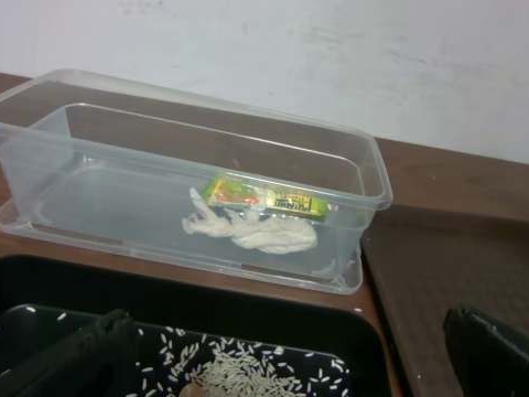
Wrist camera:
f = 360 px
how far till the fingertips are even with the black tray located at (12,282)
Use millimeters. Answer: about 115 millimeters
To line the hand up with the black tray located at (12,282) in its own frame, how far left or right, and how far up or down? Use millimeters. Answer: left 183 millimeters, down 81 millimeters
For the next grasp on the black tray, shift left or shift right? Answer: left
